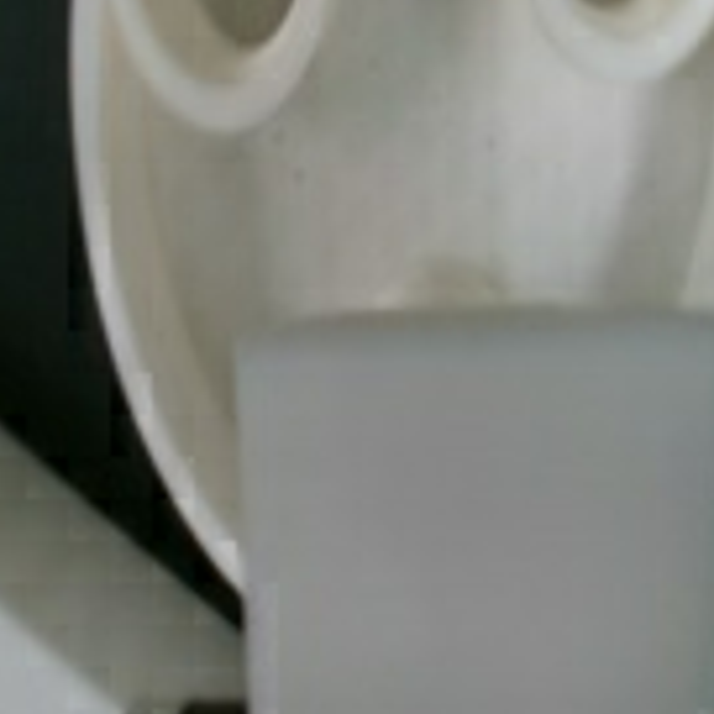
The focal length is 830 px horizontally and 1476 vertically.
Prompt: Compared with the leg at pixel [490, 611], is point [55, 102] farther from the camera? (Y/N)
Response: Y

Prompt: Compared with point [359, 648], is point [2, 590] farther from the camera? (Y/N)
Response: Y

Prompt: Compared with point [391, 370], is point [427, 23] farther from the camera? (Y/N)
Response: Y

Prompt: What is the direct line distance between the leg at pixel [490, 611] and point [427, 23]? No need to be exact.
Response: Approximately 0.08 meters.

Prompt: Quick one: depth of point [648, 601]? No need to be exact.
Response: Roughly 0.07 meters.

